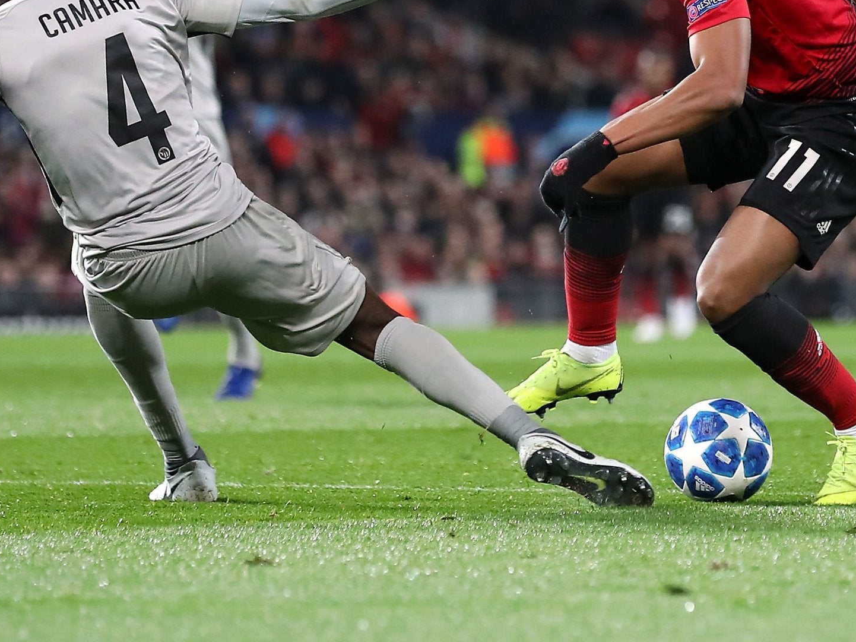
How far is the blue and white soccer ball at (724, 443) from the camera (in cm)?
1041.4
